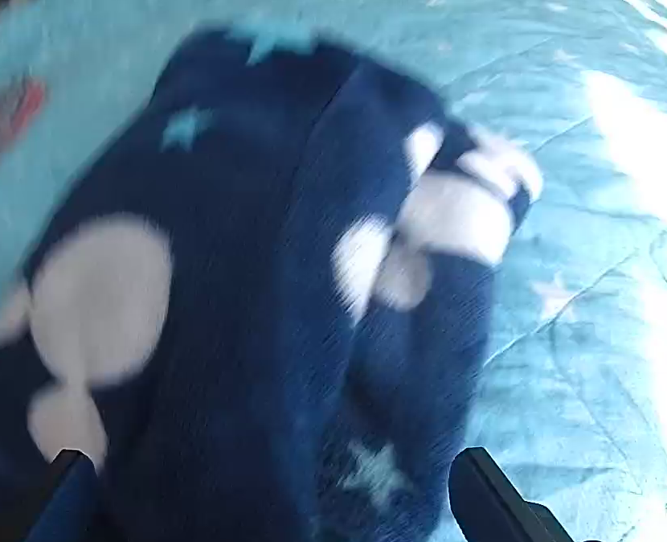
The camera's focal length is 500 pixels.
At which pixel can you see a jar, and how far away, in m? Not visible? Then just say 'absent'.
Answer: absent
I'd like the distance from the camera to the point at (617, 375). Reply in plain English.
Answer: In this image, the depth of the point at (617, 375) is roughly 0.182 meters.
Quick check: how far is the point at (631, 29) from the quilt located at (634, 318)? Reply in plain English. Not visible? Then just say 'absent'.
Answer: The estimated distance from the quilt located at (634, 318) to the point at (631, 29) is 0.270 meters.
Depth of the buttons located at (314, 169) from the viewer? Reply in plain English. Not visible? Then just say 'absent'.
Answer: absent
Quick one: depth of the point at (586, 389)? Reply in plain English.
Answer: The point at (586, 389) sits 0.183 meters from the camera.
